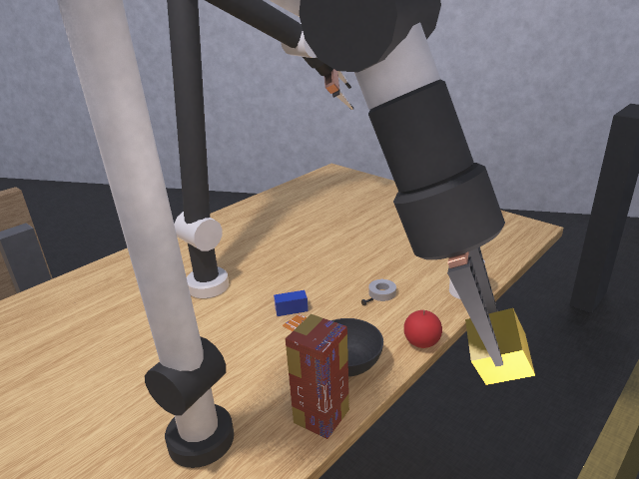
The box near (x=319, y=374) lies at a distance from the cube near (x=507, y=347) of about 16 inches.
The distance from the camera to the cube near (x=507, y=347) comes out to 17 inches.
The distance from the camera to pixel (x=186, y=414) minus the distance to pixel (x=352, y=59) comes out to 16 inches.
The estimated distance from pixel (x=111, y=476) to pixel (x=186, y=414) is 6 inches.
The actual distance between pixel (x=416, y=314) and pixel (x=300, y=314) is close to 11 inches.
